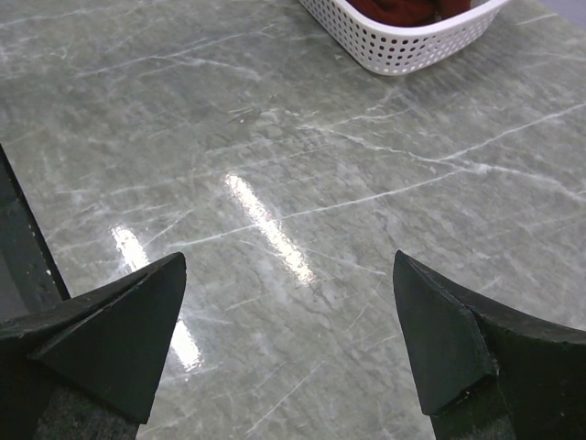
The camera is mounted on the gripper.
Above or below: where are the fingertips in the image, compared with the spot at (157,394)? above
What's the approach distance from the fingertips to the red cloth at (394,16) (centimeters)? 38.6
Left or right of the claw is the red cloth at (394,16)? right
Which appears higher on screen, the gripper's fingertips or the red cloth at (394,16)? the red cloth at (394,16)
